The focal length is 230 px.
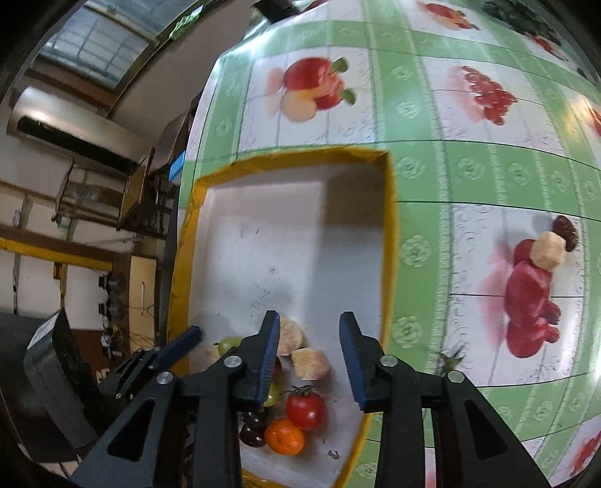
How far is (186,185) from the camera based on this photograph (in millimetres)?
236

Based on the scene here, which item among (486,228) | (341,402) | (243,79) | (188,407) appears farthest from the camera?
(243,79)

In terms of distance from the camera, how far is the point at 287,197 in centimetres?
19.6

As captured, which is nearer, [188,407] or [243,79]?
[188,407]

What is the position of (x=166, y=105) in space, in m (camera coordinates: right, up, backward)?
(-0.920, 1.005, -1.063)

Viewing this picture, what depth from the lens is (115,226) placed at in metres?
1.119

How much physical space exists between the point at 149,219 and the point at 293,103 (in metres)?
1.719

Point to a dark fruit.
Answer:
(567,228)

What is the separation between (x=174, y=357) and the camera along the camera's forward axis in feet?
0.553

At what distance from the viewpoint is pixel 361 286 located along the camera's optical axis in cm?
16.3

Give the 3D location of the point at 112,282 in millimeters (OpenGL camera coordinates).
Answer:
(-1421, -179, -1240)

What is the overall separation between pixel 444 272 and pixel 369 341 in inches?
3.57

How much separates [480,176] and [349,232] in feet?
0.393

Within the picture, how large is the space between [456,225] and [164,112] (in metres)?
1.740

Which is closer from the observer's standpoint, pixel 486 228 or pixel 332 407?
pixel 486 228

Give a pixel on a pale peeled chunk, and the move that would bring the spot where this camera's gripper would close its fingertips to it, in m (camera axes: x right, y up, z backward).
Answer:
[309,363], offset (0.001, -0.039, -0.026)

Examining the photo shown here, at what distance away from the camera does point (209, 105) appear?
0.232m

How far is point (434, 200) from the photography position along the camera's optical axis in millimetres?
152

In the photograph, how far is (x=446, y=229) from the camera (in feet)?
0.479

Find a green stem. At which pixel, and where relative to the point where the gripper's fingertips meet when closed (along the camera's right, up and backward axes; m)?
(304, 390), offset (-0.003, -0.062, -0.023)
